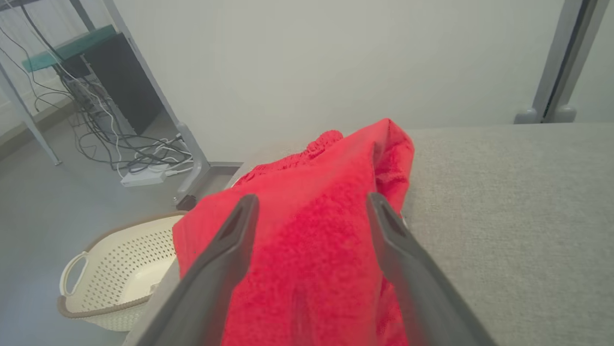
Give a pixel on the red cloth, and its distance along the optical axis in m. Answer: (307, 246), 0.140 m
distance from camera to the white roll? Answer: not in frame
Check whether the distance from the camera to the basket is below 1 m. Write 1 for yes and 0 for no. Answer: 1
From this vantage point, how far off is the spot at pixel (409, 283)? Answer: about 0.067 m
